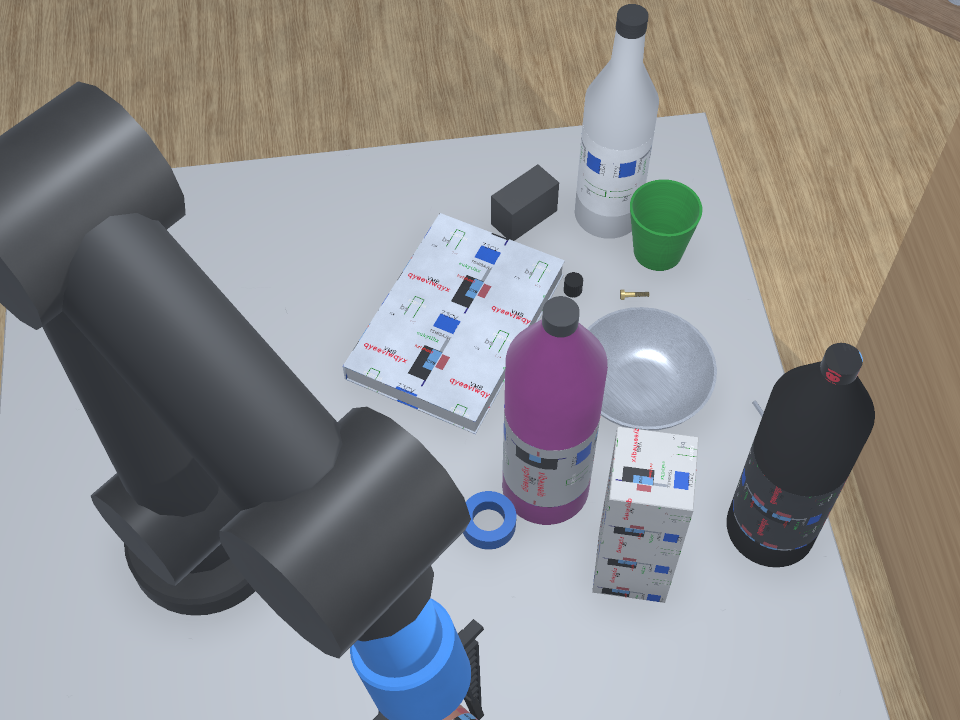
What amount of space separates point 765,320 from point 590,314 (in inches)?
7.49

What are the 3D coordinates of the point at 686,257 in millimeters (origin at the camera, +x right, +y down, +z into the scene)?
(232, -115, 1483)

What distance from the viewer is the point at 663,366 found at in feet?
4.598

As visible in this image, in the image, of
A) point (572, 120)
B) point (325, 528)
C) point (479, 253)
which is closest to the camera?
point (325, 528)

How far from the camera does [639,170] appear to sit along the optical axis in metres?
1.410

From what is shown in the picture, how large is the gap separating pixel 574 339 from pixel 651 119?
14.34 inches

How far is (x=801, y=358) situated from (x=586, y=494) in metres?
1.155

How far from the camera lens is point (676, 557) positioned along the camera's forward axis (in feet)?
3.852

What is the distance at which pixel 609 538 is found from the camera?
116.2cm

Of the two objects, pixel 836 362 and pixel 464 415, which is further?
pixel 464 415

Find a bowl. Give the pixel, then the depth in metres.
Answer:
[653,368], 1.401 metres

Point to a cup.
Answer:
(664, 217)

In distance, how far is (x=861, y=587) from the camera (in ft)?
6.959

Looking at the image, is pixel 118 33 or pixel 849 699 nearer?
pixel 849 699

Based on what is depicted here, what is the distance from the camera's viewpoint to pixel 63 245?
799mm

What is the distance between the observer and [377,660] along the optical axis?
0.922 m

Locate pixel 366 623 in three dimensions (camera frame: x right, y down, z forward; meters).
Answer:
(-0.070, 0.163, 0.816)

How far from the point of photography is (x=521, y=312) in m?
1.412

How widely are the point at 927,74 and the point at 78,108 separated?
2.271 meters
